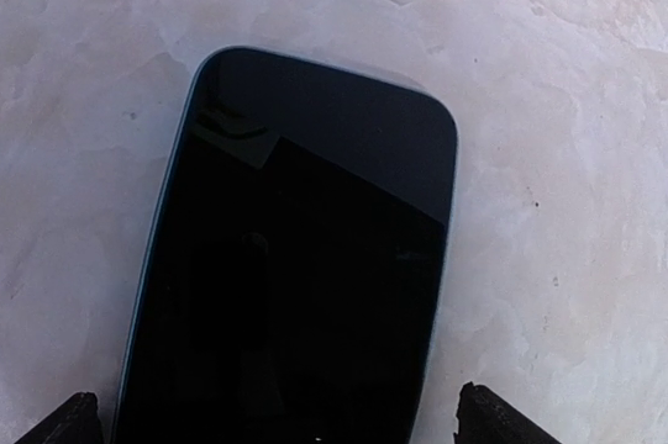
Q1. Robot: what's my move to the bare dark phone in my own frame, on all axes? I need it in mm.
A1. Right: 2 mm, then up: 20 mm, then forward: 21 mm

